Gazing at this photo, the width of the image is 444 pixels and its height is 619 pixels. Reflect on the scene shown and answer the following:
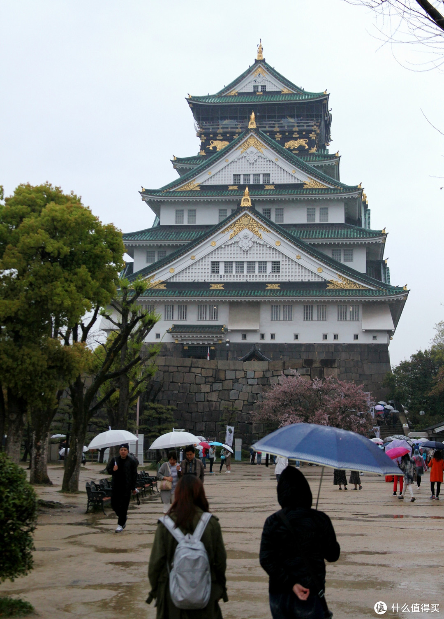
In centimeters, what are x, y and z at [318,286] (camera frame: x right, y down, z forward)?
(620, -149, 4416)

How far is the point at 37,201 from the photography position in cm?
1616

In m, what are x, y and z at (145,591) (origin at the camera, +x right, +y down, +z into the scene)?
(-0.87, 3.21, 7.86)

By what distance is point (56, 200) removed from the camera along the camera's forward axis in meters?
16.7

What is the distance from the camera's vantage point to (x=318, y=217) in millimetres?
49531

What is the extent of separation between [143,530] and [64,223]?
731 cm

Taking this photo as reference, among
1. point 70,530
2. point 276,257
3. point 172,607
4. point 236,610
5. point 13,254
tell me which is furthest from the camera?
point 276,257

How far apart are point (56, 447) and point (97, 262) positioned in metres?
20.3

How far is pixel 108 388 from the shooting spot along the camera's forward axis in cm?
3133

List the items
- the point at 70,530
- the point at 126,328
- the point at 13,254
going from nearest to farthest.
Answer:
the point at 70,530 → the point at 13,254 → the point at 126,328

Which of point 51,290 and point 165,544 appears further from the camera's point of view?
point 51,290

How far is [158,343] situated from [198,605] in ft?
128

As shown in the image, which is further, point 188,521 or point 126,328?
point 126,328

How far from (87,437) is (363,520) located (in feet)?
81.3

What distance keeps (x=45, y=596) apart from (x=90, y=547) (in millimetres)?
3162

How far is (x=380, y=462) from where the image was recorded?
233 inches

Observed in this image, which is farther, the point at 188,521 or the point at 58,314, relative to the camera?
the point at 58,314

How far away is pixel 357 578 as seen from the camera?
28.1 feet

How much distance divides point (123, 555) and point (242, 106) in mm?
51535

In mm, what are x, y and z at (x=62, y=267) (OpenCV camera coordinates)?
(-3820, -998, 16484)

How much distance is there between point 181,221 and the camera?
2014 inches

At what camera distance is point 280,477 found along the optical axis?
17.7ft

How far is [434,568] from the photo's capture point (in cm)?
927
